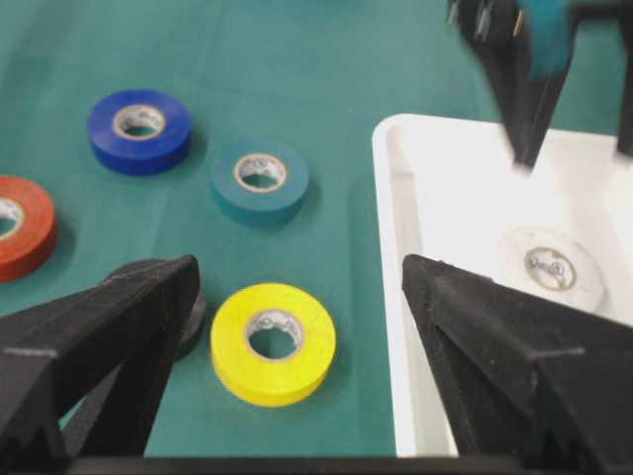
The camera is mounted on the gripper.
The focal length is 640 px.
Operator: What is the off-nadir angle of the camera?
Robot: approximately 39°
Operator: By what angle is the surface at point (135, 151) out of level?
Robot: approximately 2°
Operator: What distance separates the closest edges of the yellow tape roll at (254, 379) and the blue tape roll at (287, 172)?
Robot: approximately 5.9 cm
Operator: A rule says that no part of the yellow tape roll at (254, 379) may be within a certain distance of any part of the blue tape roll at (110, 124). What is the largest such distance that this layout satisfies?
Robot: approximately 12.1 cm
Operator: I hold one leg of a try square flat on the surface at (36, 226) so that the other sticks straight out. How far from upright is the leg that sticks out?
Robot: approximately 1°
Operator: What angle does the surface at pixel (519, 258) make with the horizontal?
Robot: approximately 2°
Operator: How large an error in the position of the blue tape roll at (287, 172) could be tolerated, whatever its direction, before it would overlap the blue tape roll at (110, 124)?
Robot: approximately 2.6 cm
